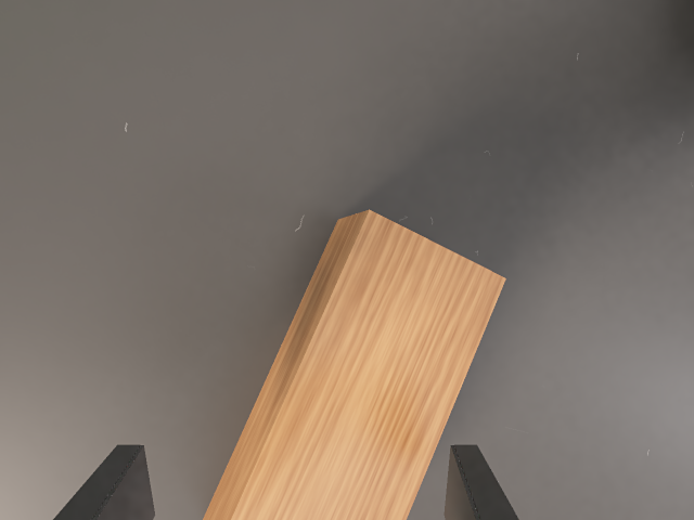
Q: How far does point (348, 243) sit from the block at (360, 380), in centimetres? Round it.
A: 4 cm
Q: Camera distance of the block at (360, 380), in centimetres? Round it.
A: 11 cm
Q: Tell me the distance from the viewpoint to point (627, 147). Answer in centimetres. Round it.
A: 17 cm
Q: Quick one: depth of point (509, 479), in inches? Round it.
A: 6 in
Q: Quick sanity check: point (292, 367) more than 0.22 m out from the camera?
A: no
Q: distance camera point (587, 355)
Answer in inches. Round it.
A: 7 in
